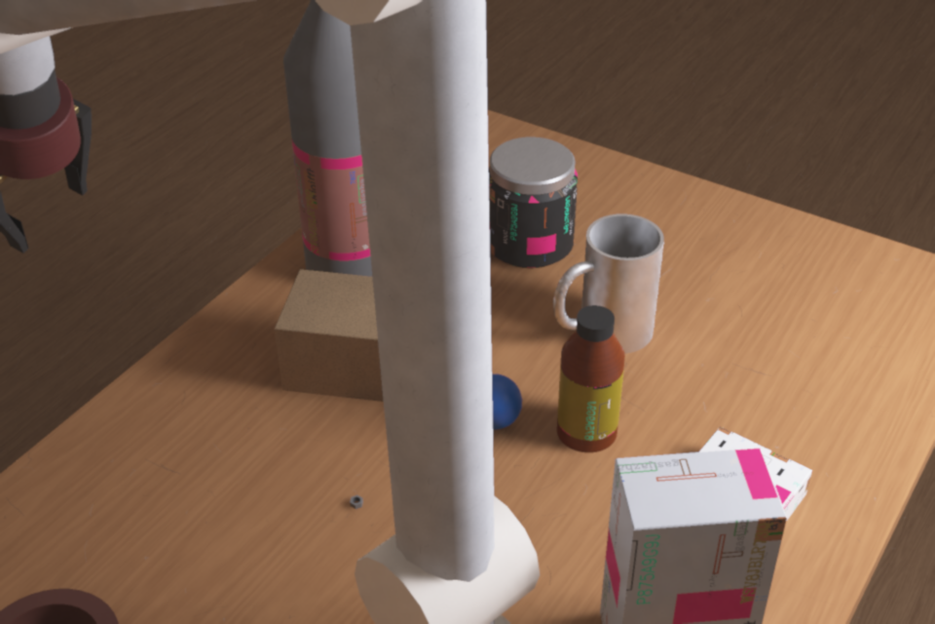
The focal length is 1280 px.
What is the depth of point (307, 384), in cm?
112.8
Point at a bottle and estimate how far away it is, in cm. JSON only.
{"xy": [590, 382], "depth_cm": 102.6}
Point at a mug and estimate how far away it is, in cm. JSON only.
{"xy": [618, 277], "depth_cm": 111.7}
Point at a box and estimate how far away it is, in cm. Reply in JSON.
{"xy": [329, 336], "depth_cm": 108.6}
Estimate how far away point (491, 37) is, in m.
3.126
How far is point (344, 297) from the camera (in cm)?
112.1
